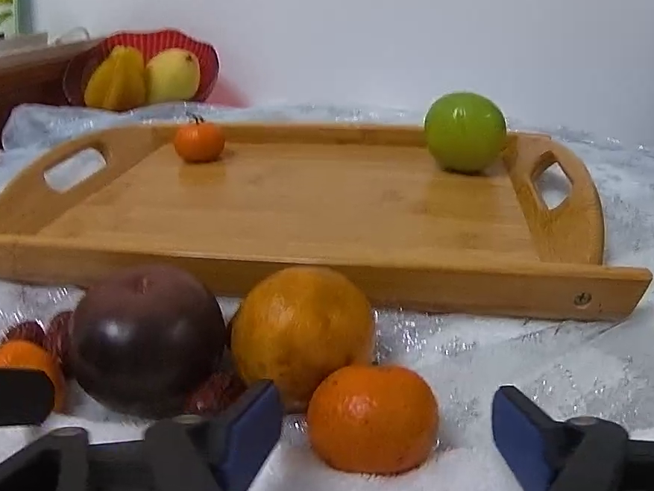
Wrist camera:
<question>How wide should I open the fingers to get around the green fruit at pixel <462, 124>? Answer in a sentence.</question>
<answer>The width of the green fruit at pixel <462, 124> is 2.3 in.</answer>
<question>Distance from the tray at pixel <359, 201> to the green fruit at pixel <462, 124>? Answer in a sentence.</question>
<answer>As the crow flies, the green fruit at pixel <462, 124> to the tray at pixel <359, 201> is 3.8 in.</answer>
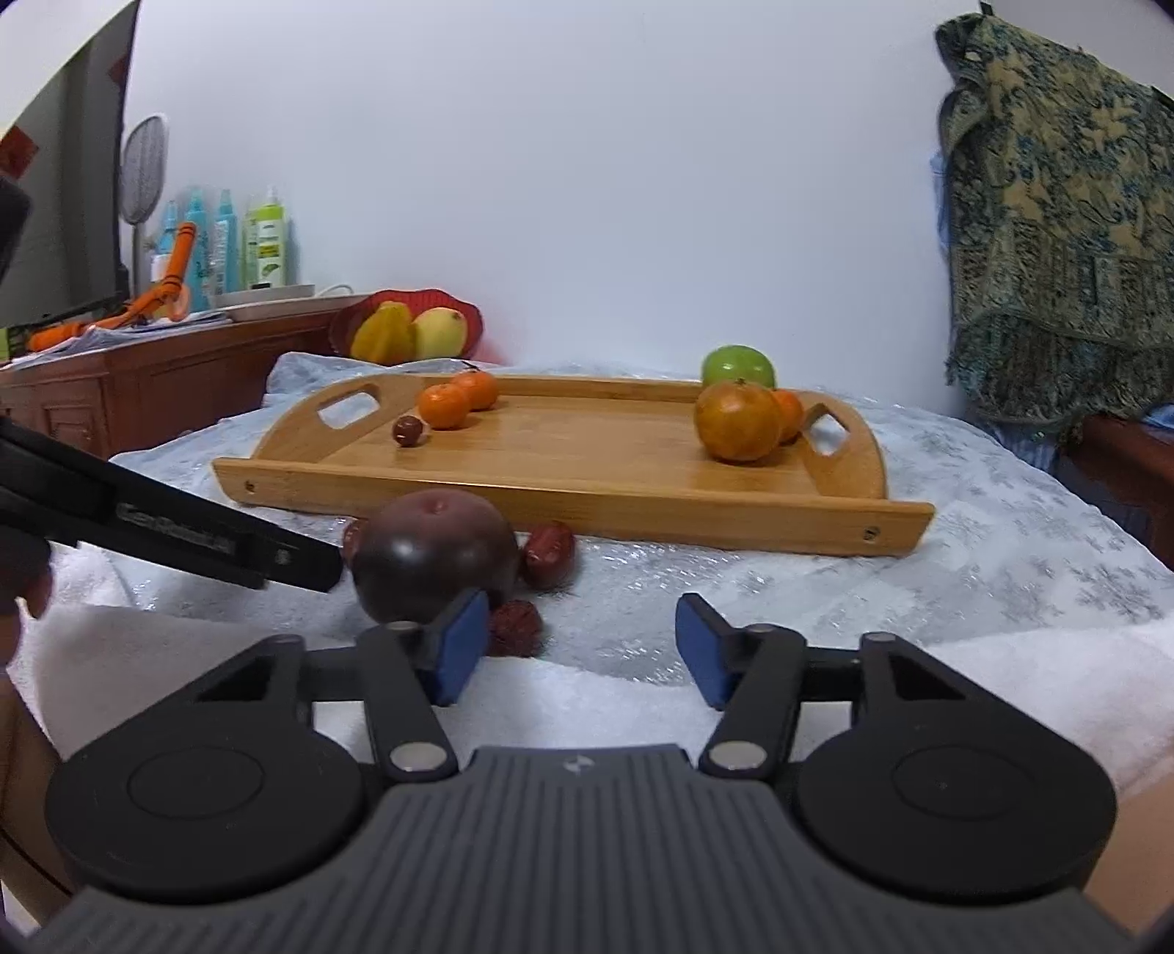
<question>How wide should I open the fingers to get around the large dull orange at pixel <735, 415>? Answer in a sentence.</question>
<answer>The width of the large dull orange at pixel <735, 415> is 2.1 in.</answer>
<question>Distance from the green apple at pixel <735, 362> to the tray at pixel <609, 459>? Answer in a sentence.</question>
<answer>As the crow flies, the tray at pixel <609, 459> to the green apple at pixel <735, 362> is 5.1 in.</answer>
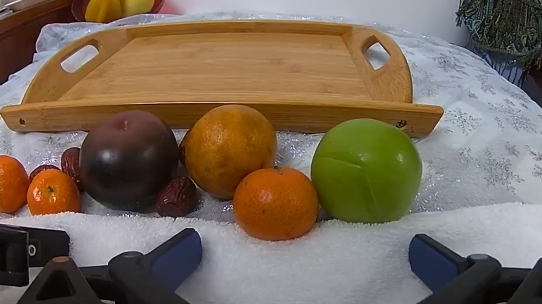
<question>How wide should I open the fingers to get around the large green apple? Tell me briefly.</question>
<answer>The width of the large green apple is 2.2 in.</answer>
<question>Distance from the large green apple at pixel <366, 167> to the dark purple fruit at pixel <128, 155>? Answer in a sentence.</question>
<answer>As the crow flies, the dark purple fruit at pixel <128, 155> to the large green apple at pixel <366, 167> is 4.9 in.</answer>
